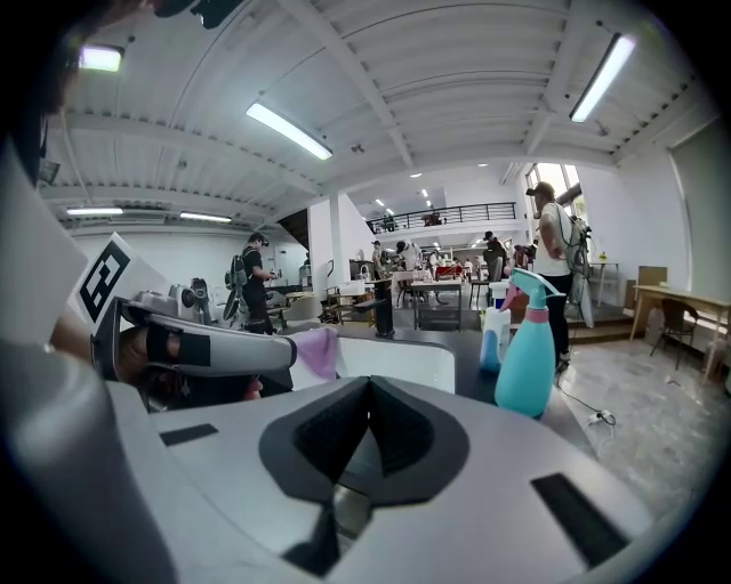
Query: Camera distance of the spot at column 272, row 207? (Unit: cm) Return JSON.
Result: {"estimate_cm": 384.4}
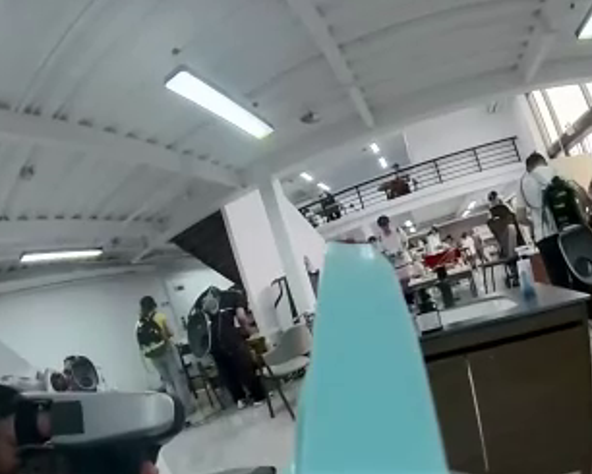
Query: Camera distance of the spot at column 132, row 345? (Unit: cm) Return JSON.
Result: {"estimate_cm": 490.8}
